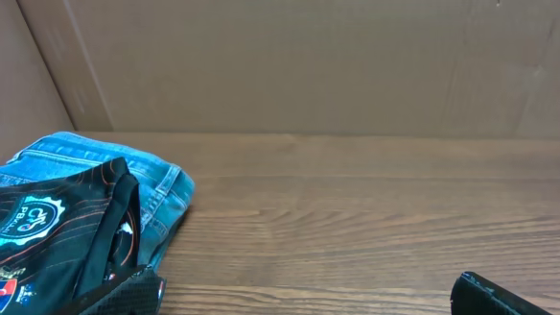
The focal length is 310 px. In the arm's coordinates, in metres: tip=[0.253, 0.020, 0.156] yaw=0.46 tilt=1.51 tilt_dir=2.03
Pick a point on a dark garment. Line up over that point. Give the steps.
Dark garment: at (69, 216)
Spot straight below the gripper: below the image
Gap right in the image ≈ -0.189 m
Gap up in the image ≈ 0.132 m
Image right, in the arm's axes = (cos(yaw), sin(yaw)) = (cos(0.46), sin(0.46)) = (0.896, 0.444)
Image up, in the arm's axes = (-sin(yaw), cos(yaw)) = (-0.444, 0.896)
Move = gap right × image right + gap up × image up = -0.189 × (0.896, 0.444) + 0.132 × (-0.444, 0.896) = (-0.228, 0.034) m
Target = tip + move = (0.253, 0.020) + (-0.228, 0.034) = (0.025, 0.054) m
Distance to move = √((-0.228)² + 0.034²) = 0.231 m
Already lined up (within 0.02 m)? 0.231 ≥ 0.02, so no
